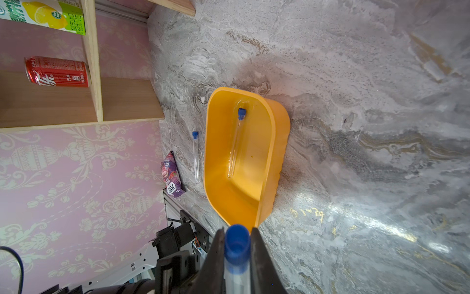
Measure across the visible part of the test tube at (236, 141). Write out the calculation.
Actual size ≈ 16.1 cm
Edge pixels: (230, 177), (242, 108)
Apparent size = √((242 − 230)² + (177 − 108)²) = 70 px
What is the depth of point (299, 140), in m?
0.265
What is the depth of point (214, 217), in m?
0.504
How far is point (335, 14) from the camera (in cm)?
20.5
